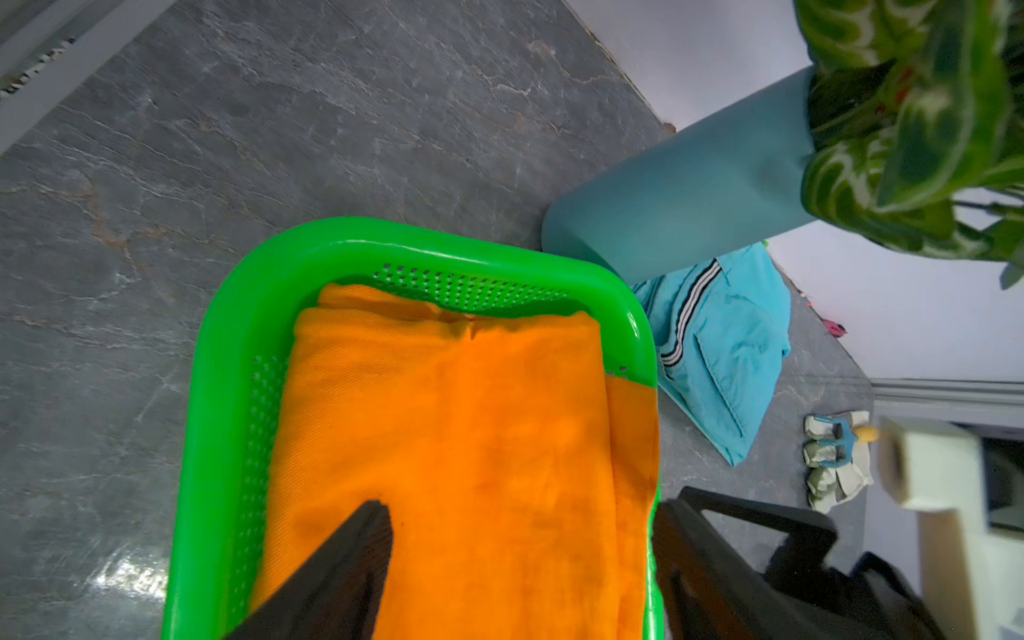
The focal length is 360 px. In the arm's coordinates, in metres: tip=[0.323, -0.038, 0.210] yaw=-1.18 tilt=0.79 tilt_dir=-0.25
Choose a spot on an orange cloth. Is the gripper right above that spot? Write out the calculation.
Orange cloth: at (471, 421)
Going straight down, the gripper lands at: (402, 442)
Offset right in the image ≈ 0.040 m
Offset up in the image ≈ 0.007 m
Image right, in the arm's axes = (cos(yaw), sin(yaw)) = (cos(-1.18), sin(-1.18)) = (0.381, -0.925)
Image up, in the arm's axes = (-sin(yaw), cos(yaw)) = (0.925, 0.381)
Move = offset right × image right + offset up × image up = 0.040 × (0.381, -0.925) + 0.007 × (0.925, 0.381) = (0.022, -0.034) m
Target = tip + move = (0.323, -0.038) + (0.022, -0.034) = (0.345, -0.072) m
Length of the move = √(0.022² + (-0.034)²) = 0.040 m
Lined up (within 0.02 m)? 0.040 ≥ 0.02, so no
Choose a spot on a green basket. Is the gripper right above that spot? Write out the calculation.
Green basket: at (481, 278)
Going straight down, the gripper lands at: (402, 442)
Offset right in the image ≈ 0.040 m
Offset up in the image ≈ 0.087 m
Image right, in the arm's axes = (cos(yaw), sin(yaw)) = (cos(-1.18), sin(-1.18)) = (0.381, -0.925)
Image up, in the arm's axes = (-sin(yaw), cos(yaw)) = (0.925, 0.381)
Move = offset right × image right + offset up × image up = 0.040 × (0.381, -0.925) + 0.087 × (0.925, 0.381) = (0.096, -0.004) m
Target = tip + move = (0.323, -0.038) + (0.096, -0.004) = (0.419, -0.042) m
Length of the move = √(0.096² + (-0.004)²) = 0.096 m
Lined up (within 0.02 m)? 0.096 ≥ 0.02, so no
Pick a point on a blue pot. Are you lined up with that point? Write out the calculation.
Blue pot: at (705, 194)
Going straight down, the gripper lands at: (402, 442)
Offset right in the image ≈ 0.143 m
Offset up in the image ≈ 0.129 m
Image right, in the arm's axes = (cos(yaw), sin(yaw)) = (cos(-1.18), sin(-1.18)) = (0.381, -0.925)
Image up, in the arm's axes = (-sin(yaw), cos(yaw)) = (0.925, 0.381)
Move = offset right × image right + offset up × image up = 0.143 × (0.381, -0.925) + 0.129 × (0.925, 0.381) = (0.174, -0.083) m
Target = tip + move = (0.323, -0.038) + (0.174, -0.083) = (0.497, -0.121) m
Length of the move = √(0.174² + (-0.083)²) = 0.193 m
Lined up (within 0.02 m)? 0.193 ≥ 0.02, so no
